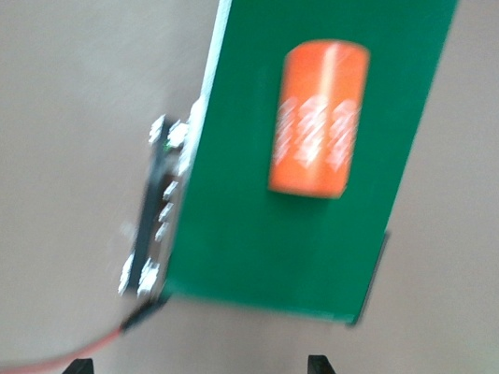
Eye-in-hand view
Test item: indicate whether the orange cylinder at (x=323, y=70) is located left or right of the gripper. From what I can see, right.
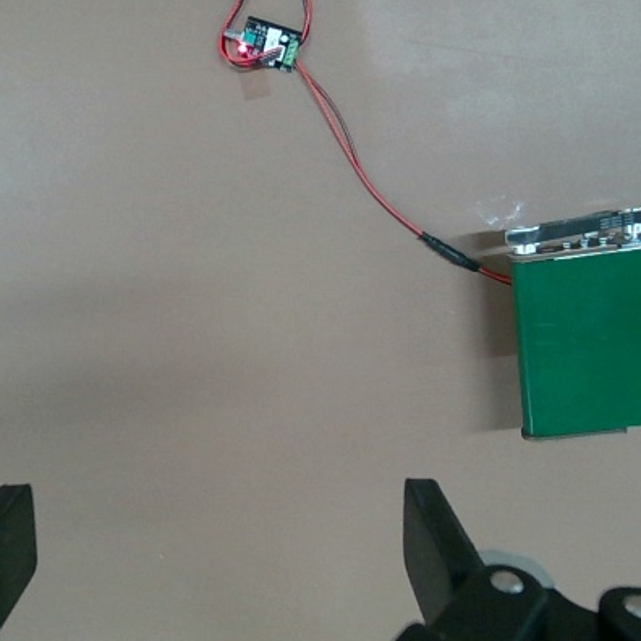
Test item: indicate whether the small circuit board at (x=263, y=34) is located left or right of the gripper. From what I can see, right.
